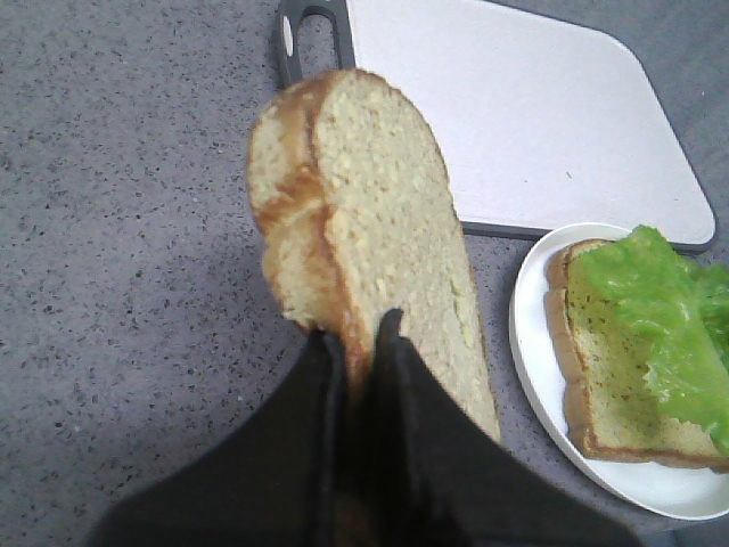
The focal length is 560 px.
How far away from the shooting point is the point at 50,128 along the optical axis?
0.30 m

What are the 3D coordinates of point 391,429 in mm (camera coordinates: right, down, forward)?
(4, 31, 95)

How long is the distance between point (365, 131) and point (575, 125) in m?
0.37

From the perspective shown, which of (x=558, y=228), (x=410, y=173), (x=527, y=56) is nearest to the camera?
(x=410, y=173)

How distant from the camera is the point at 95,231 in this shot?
0.920ft

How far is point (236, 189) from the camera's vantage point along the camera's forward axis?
322 mm

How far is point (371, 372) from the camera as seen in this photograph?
115 mm

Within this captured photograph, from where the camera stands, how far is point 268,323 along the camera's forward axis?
0.948ft

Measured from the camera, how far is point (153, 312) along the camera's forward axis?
0.27 metres

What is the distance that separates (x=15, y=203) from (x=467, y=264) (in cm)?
22.3

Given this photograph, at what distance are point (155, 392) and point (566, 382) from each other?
0.23m

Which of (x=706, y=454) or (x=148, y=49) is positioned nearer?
(x=706, y=454)

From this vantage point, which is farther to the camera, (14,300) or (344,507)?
(14,300)

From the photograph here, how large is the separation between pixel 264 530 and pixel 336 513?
0.06 meters

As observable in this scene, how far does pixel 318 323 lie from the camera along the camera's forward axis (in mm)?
116

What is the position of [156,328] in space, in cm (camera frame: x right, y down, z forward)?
(-10.0, 3.8, 26.8)

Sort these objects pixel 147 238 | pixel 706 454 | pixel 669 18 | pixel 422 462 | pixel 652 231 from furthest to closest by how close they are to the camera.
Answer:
1. pixel 669 18
2. pixel 652 231
3. pixel 706 454
4. pixel 147 238
5. pixel 422 462

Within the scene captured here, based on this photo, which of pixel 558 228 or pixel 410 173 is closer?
pixel 410 173

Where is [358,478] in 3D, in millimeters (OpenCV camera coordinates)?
(-1, 44, 109)

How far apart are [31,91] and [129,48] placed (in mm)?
65

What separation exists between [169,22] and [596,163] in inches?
12.99

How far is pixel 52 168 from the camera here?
289 millimetres

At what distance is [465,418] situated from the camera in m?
0.09
